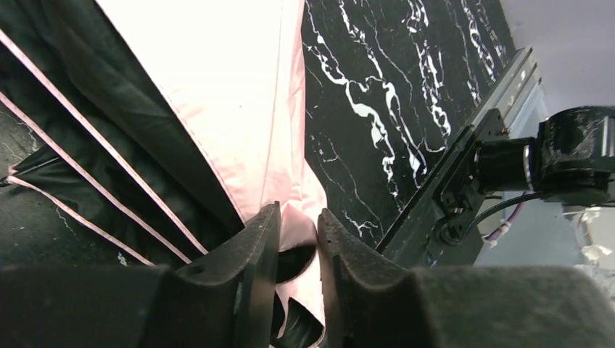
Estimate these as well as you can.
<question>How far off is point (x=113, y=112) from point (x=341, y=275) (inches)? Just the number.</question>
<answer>4.9</answer>
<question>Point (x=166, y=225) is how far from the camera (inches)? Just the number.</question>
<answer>6.8</answer>
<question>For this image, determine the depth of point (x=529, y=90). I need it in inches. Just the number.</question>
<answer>20.5</answer>
